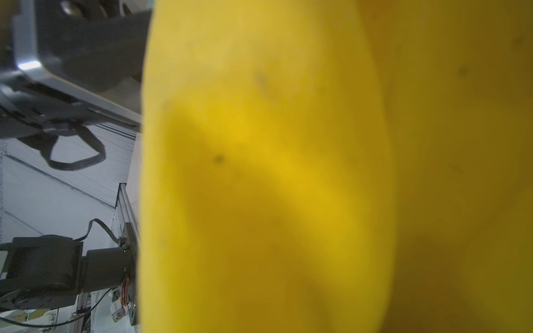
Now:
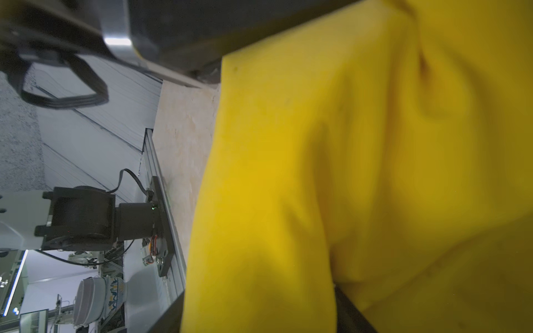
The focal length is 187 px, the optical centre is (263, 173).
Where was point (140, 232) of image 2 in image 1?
[109, 277]
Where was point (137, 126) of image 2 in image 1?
[111, 182]
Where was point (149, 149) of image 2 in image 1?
[122, 202]
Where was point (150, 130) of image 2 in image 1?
[124, 184]
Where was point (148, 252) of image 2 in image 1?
[119, 306]
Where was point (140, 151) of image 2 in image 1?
[113, 206]
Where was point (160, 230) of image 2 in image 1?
[132, 273]
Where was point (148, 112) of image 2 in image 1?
[123, 167]
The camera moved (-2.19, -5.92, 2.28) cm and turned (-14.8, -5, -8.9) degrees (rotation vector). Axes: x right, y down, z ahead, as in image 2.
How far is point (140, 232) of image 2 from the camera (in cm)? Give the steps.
Same point in image 1: (109, 277)
Lens distortion: small, but non-square pixels can throw off triangulation
Estimated depth ≈ 33.7 cm
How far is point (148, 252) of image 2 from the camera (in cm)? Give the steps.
Same point in image 1: (119, 306)
Lens distortion: small, but non-square pixels can throw off triangulation
Estimated depth ≈ 37.9 cm
